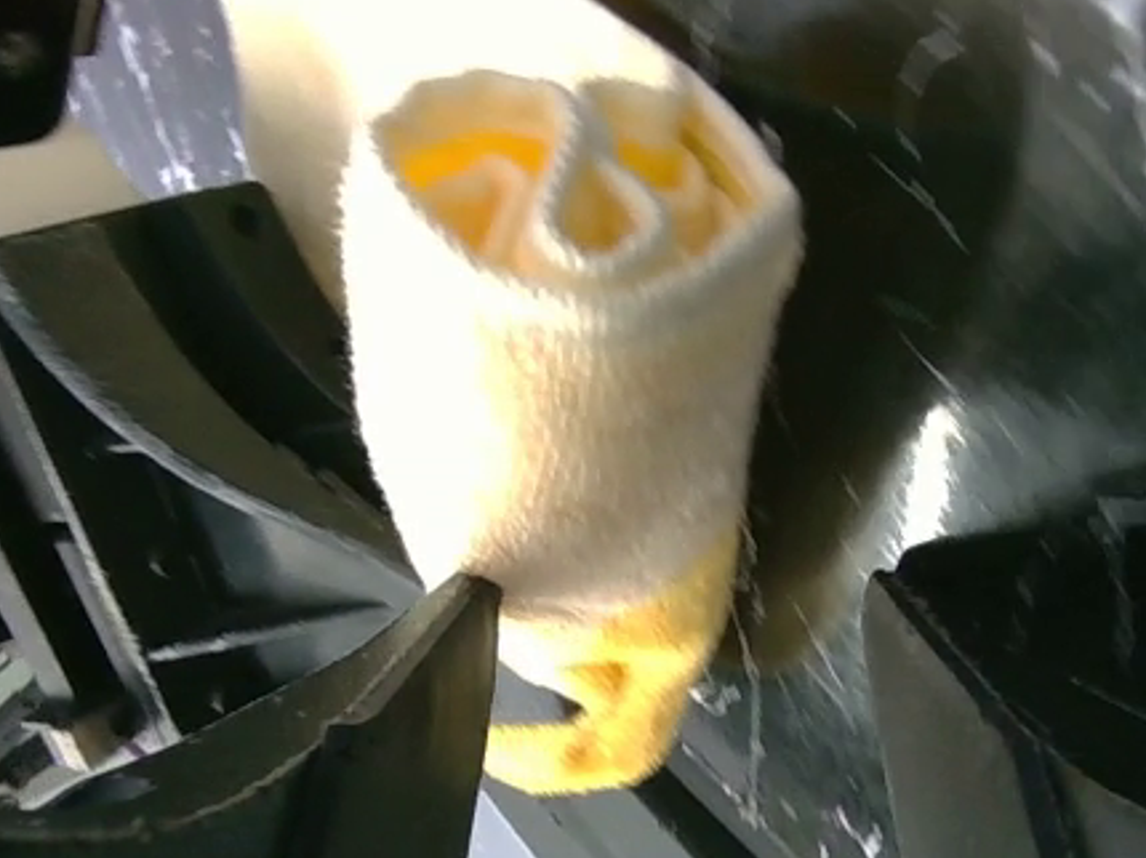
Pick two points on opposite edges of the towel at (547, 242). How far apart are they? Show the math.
Real span ≈ 5.2 cm
Opposite edges: (347, 321), (769, 156)
Span in the image = √((769 − 347)² + (321 − 156)²) = 453 px
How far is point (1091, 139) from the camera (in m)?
0.096
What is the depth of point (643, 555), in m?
0.138
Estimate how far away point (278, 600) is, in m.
0.189
